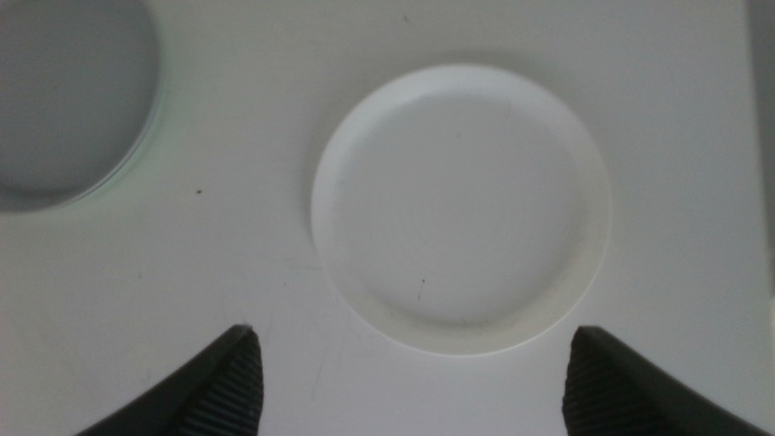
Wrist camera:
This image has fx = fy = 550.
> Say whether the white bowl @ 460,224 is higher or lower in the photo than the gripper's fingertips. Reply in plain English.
The white bowl @ 460,224 is higher in the photo.
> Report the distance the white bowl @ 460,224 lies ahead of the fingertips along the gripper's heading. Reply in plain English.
In the gripper's forward direction, the gap from the tips to the white bowl @ 460,224 measures 23.0 cm.
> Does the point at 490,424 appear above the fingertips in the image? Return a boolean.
False.
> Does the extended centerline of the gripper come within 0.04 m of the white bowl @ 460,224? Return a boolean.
false
